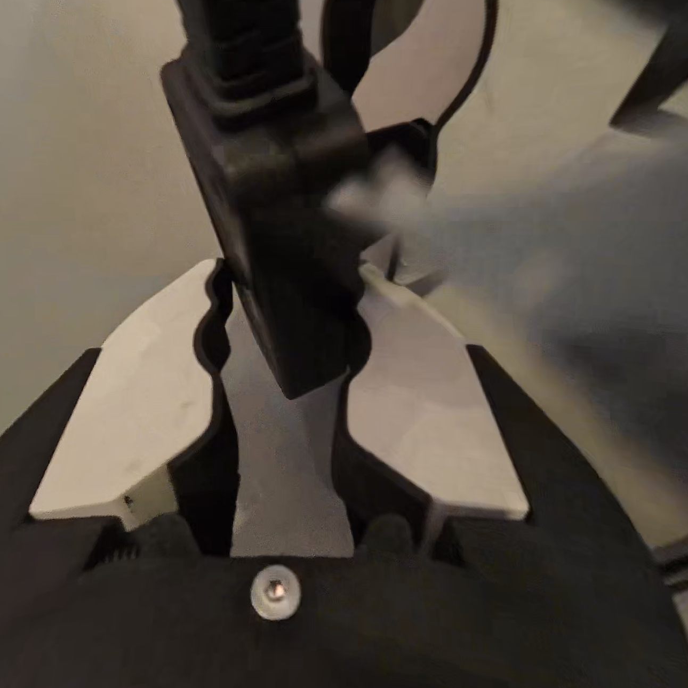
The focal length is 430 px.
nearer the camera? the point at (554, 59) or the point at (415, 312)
point at (554, 59)

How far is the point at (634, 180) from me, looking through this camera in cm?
17.1

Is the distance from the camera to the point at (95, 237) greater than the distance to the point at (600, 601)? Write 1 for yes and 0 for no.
1

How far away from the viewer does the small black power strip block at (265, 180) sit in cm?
6.1

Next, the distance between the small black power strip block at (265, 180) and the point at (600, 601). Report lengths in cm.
7.0

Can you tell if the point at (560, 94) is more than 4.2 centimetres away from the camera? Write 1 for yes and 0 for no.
1

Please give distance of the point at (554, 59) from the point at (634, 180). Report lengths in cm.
13.0

